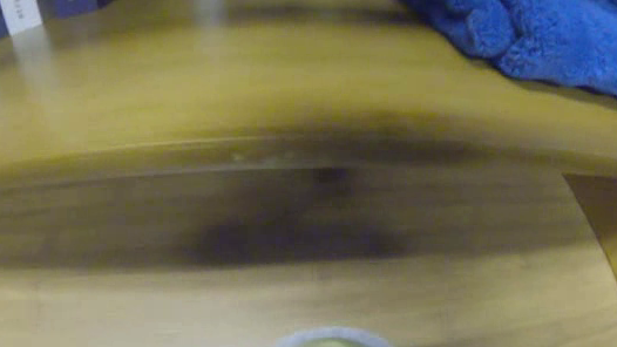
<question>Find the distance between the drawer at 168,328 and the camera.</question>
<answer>18.1 cm</answer>
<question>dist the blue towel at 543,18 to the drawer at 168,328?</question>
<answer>24.7 cm</answer>
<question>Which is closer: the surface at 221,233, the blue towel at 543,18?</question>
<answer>the blue towel at 543,18</answer>
